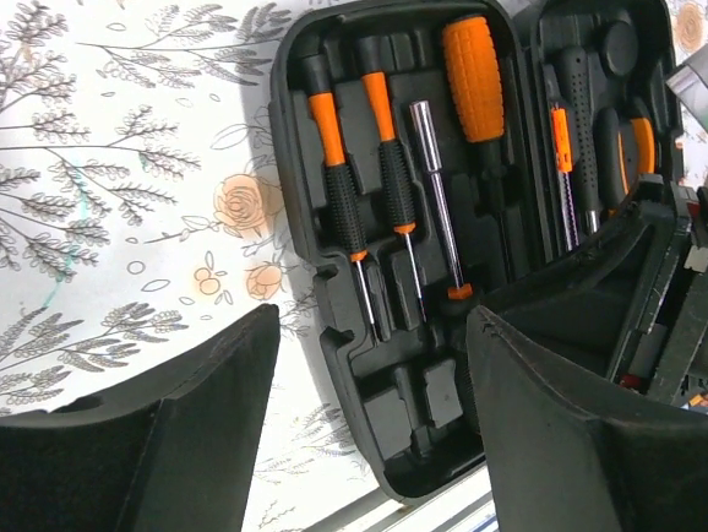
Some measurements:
Does a leftward nudge carry the fat orange handle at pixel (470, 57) toward the centre or away from the centre of the image? -> Toward the centre
Is a rightward sweep from the image centre the one that risks meeting the fat orange handle? -> Yes
